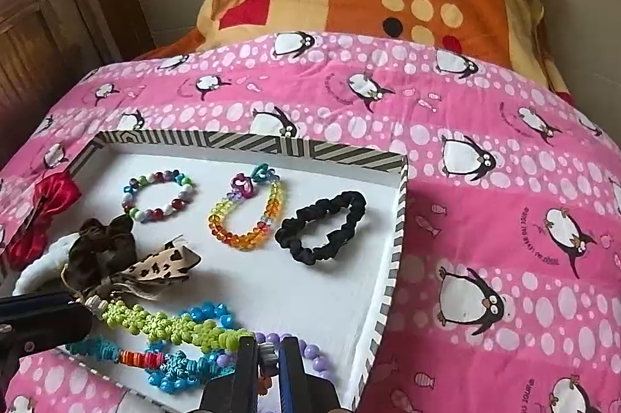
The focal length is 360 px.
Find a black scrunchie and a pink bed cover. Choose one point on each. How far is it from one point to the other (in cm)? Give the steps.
Black scrunchie: at (290, 231), depth: about 26.8 cm
Pink bed cover: at (540, 181), depth: about 24.3 cm
Difference across the image: about 23.1 cm
Depth difference = 26.8 - 24.3 = 2.5 cm
Straight-line distance = sqrt(difference across the image^2 + depth difference^2) = sqrt(23.1^2 + 2.5^2) = 23.2 cm
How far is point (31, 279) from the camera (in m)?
0.244
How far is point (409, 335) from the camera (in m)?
0.215
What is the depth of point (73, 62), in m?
0.628
